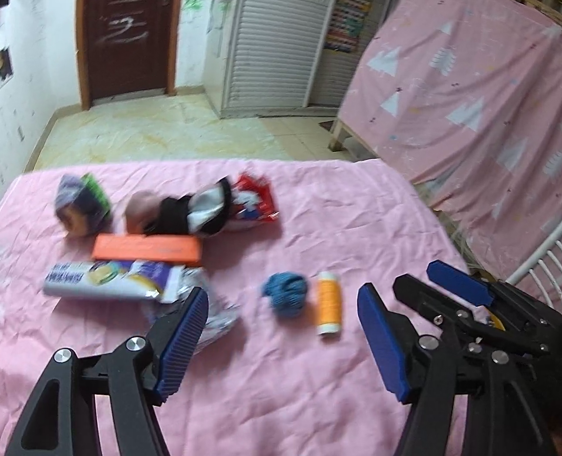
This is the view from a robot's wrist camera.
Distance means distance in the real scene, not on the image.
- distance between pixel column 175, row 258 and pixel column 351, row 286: 0.155 metres
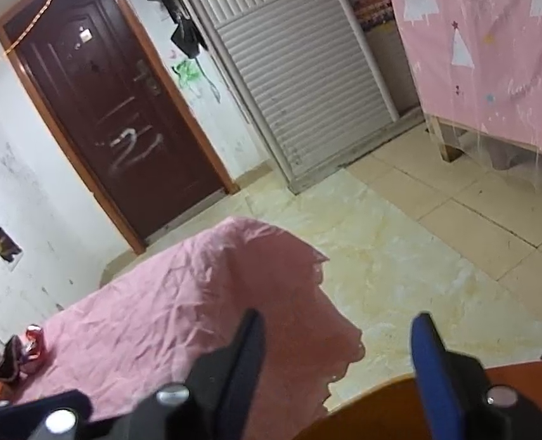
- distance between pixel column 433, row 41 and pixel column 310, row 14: 0.807 metres
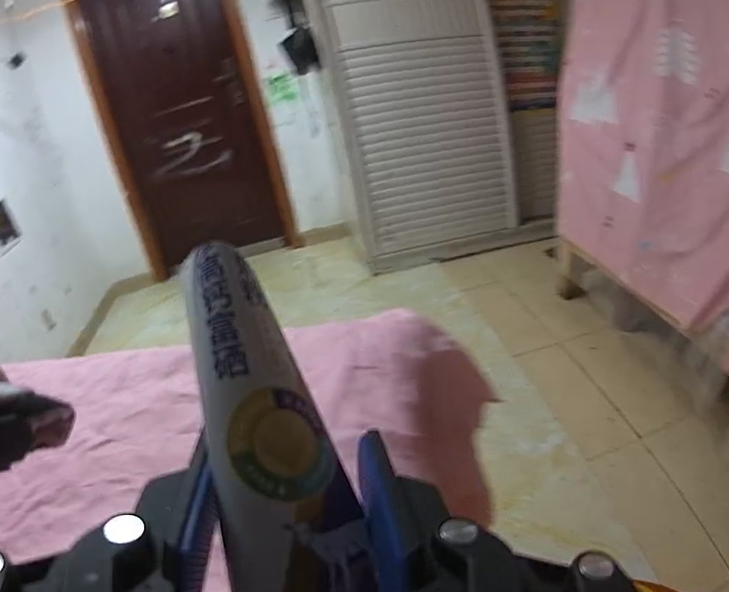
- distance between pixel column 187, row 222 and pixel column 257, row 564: 2.711 metres
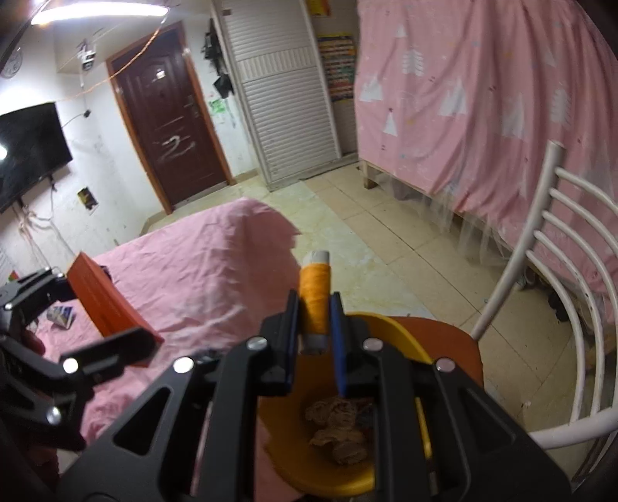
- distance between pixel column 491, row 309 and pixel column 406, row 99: 1.175 metres
